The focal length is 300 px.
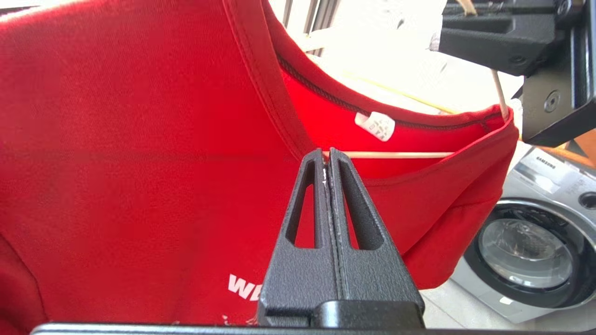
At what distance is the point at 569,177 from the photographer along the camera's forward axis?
1066 millimetres

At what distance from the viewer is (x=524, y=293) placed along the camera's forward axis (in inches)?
52.23

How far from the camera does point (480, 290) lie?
4.895ft

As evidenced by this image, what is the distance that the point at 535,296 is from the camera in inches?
50.95

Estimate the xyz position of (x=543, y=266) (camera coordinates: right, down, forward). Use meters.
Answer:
(1.002, 0.385, 1.291)

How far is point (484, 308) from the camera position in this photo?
5.050 feet

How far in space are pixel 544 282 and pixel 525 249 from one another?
0.140 m

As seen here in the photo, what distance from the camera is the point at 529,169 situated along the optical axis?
44.18 inches

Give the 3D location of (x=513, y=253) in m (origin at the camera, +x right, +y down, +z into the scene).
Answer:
(0.931, 0.353, 1.368)

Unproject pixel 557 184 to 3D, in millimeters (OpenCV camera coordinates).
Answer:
(897, 36, 1093)

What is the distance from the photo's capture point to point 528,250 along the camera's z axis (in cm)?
132.5

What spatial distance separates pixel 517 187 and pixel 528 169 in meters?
0.082

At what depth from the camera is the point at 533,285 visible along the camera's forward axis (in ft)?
4.317

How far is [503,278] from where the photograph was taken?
1.397 meters
